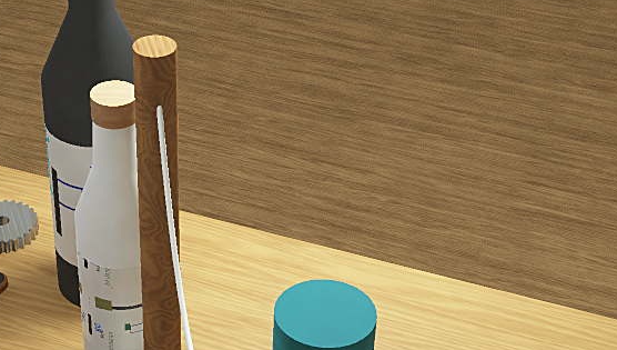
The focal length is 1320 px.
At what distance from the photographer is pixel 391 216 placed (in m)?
2.330

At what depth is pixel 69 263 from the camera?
3.211ft

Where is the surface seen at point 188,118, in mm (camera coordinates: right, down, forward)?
(-234, -110, 2557)

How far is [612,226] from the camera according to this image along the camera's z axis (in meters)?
2.336

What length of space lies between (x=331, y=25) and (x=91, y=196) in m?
2.080

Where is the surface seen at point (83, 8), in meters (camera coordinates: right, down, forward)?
(-0.149, -0.111, 0.872)

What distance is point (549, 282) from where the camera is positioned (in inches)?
86.61

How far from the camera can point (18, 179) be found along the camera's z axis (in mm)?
1129

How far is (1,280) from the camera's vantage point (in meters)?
1.007

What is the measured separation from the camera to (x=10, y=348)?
958mm

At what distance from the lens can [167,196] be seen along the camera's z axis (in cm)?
69.1

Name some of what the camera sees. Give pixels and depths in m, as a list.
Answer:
- bottle (111, 247): 0.848 m
- gear (2, 227): 1.055 m
